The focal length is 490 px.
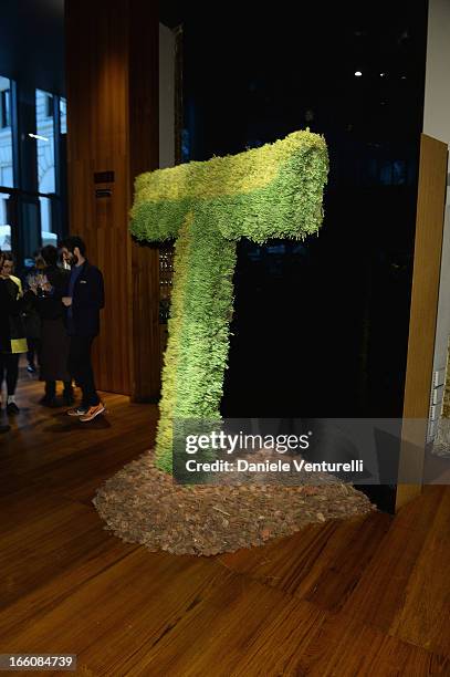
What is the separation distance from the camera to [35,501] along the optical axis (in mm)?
3260

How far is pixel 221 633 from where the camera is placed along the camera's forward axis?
2.11 metres

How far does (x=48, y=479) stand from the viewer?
3584mm

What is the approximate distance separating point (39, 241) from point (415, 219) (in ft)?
28.4

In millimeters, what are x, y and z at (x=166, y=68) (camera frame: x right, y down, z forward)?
(-667, -3077, 5570)

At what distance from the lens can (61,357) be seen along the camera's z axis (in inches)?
206

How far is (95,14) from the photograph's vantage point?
18.0 feet

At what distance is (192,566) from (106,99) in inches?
198

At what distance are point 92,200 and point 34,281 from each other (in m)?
1.34

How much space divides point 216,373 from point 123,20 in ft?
13.6

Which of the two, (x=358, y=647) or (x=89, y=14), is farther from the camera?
(x=89, y=14)

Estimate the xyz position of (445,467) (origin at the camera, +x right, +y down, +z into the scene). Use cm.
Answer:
(178, 104, 396)

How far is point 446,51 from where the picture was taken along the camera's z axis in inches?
148

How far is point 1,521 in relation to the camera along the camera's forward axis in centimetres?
300

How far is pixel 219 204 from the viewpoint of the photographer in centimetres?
307

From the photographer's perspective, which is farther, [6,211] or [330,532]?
[6,211]

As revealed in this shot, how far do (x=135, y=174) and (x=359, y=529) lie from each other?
4.22m

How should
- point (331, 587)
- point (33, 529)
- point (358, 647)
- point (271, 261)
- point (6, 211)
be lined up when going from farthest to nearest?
point (6, 211)
point (271, 261)
point (33, 529)
point (331, 587)
point (358, 647)

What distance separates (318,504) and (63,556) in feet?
5.19

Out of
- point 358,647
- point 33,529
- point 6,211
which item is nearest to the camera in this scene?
point 358,647

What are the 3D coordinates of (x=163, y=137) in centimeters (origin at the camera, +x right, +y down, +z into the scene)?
(-71, -231, 563)

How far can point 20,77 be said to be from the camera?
29.3 ft
